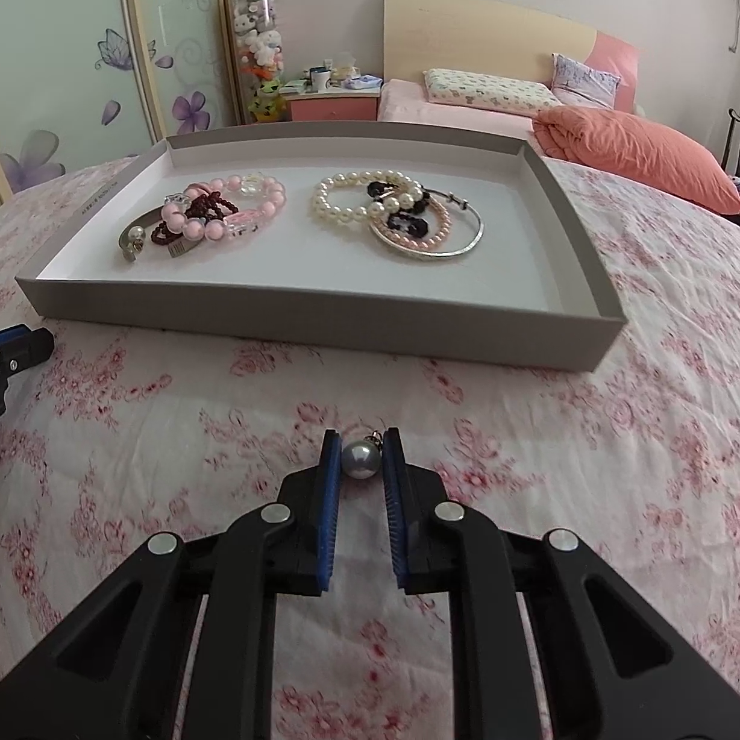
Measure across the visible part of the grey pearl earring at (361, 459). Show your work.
True size ≈ 1.3 cm
Opposite edges: (361, 439), (361, 479)
Size in pixels = 479 - 439 = 40 px
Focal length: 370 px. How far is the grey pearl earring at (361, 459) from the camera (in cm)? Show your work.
Depth = focal length × true size / size in pixels = 370 × 1.3 / 40 = 12.0 cm
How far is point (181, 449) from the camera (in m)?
0.13
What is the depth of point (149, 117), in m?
1.12
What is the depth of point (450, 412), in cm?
13.9
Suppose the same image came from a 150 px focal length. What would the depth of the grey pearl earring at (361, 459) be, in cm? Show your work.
Depth = focal length × true size / size in pixels = 150 × 1.3 / 40 = 4.9 cm
